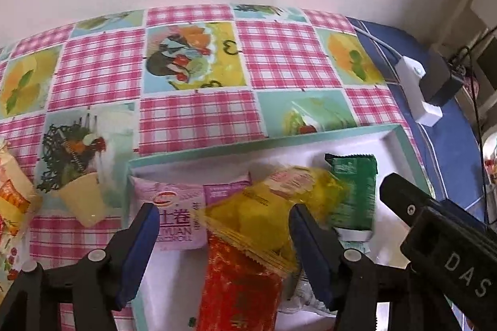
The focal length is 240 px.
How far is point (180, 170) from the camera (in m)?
0.20
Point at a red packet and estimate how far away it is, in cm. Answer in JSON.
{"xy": [239, 308], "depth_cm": 13.3}
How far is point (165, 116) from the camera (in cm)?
24.0
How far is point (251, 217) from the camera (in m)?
0.16
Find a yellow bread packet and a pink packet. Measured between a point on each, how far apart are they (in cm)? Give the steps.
Yellow bread packet: at (275, 209), depth ≈ 15.9 cm
Pink packet: at (175, 213), depth ≈ 16.0 cm
Difference in the image plane ≈ 6.8 cm
Depth difference = 16.0 - 15.9 = 0.1 cm
Total distance = √(difference in the image plane² + depth difference²) = √(6.8² + 0.1²) = 6.8 cm
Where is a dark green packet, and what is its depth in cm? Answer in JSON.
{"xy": [355, 197], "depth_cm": 17.4}
